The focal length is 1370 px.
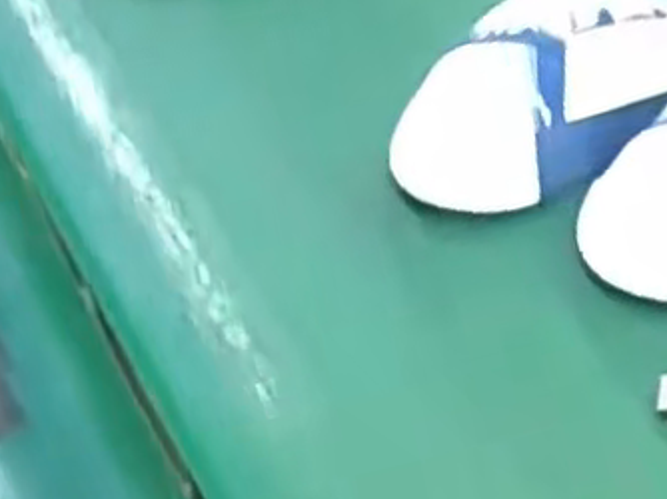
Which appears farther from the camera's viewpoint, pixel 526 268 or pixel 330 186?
pixel 330 186

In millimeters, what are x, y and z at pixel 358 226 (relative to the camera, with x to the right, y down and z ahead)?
(9, -8, 493)

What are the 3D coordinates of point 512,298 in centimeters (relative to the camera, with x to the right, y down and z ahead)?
(6.0, 1.6, 45.7)

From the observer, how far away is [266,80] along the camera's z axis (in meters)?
0.561

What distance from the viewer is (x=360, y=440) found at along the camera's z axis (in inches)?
17.63

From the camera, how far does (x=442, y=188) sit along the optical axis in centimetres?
47.5

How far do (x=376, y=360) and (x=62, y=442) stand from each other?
10.5 centimetres

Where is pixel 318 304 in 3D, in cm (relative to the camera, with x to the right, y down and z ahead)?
(-0.5, 1.9, 48.0)

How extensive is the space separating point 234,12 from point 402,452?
0.765ft

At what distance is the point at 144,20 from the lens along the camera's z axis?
23.43 inches

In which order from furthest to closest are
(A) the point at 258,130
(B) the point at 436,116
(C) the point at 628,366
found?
(A) the point at 258,130
(B) the point at 436,116
(C) the point at 628,366

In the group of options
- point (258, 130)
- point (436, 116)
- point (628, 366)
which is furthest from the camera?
point (258, 130)

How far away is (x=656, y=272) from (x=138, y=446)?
175mm

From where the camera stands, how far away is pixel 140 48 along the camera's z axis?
0.588m

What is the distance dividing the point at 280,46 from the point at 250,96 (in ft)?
0.092

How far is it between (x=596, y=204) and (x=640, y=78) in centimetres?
5.4

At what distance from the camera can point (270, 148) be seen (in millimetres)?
539

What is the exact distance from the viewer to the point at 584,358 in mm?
434

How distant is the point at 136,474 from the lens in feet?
1.410

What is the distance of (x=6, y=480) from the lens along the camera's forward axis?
42.2 centimetres

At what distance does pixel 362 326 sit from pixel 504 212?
6.3 centimetres

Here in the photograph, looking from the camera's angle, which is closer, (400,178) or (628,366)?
(628,366)

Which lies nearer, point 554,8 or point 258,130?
point 554,8
